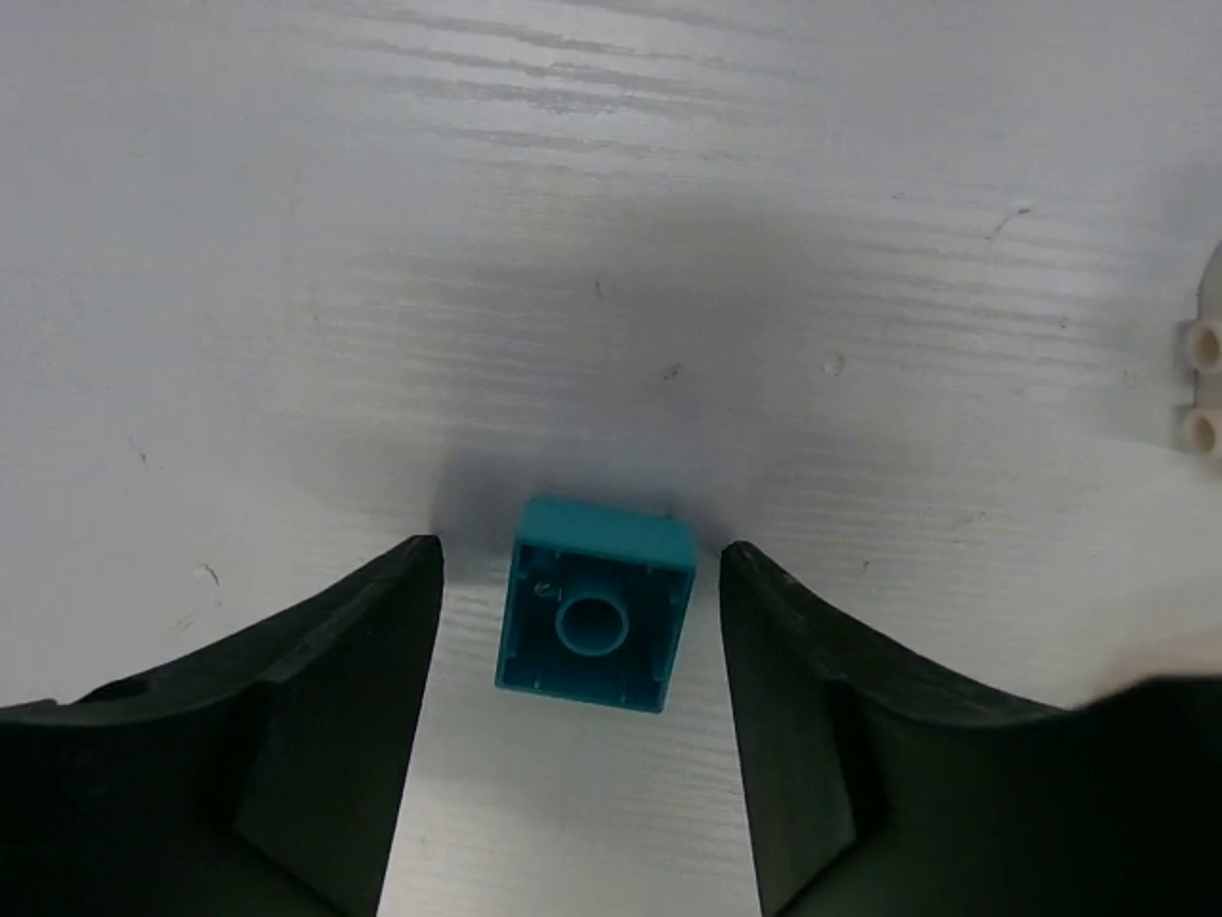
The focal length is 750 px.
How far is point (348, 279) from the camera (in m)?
0.136
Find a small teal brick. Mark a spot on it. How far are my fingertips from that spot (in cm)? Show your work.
Where the fingertips would meet: at (575, 555), depth ≈ 14.9 cm
Small teal brick: at (600, 577), depth ≈ 13.2 cm
Forward = object depth - fingertip depth = 13.2 - 14.9 = -1.7 cm
Right of the fingertips ≈ 0.5 cm
Down from the fingertips ≈ 0.2 cm
Distance = √(forward² + right² + down²) = √((-1.7)² + 0.5² + 0.2²) = 1.8 cm
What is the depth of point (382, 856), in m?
0.109
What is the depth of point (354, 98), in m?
0.126
